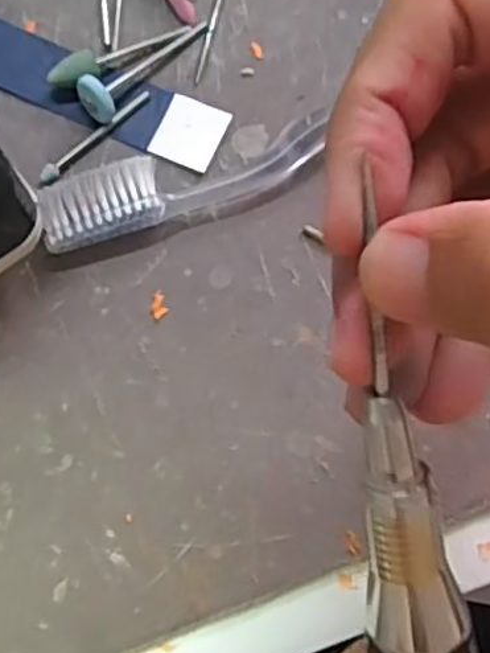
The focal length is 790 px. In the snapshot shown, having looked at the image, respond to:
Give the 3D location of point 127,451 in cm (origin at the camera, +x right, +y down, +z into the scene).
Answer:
(-3.4, 3.6, 22.2)

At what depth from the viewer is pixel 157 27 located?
249mm

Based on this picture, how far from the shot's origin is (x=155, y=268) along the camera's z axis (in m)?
0.23

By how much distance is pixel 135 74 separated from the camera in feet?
0.80

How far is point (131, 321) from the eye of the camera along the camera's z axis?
22.9cm

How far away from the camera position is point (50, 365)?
0.23m

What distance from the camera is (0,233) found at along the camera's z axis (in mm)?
193

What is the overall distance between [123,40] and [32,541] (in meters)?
0.15

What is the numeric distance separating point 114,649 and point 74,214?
4.76 inches

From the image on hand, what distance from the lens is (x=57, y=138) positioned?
0.785 feet

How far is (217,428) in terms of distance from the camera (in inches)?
8.85

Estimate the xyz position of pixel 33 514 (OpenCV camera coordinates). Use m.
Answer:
(-0.059, 0.053, 0.216)

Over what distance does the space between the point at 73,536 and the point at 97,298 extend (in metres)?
0.07

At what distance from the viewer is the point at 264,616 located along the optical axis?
217 millimetres

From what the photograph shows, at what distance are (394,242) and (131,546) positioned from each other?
0.13m

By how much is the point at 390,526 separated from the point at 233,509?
0.267 ft

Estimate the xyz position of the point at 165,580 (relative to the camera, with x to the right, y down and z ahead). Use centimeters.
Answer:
(-2.2, 7.0, 21.6)

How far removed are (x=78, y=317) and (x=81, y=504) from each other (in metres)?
0.05
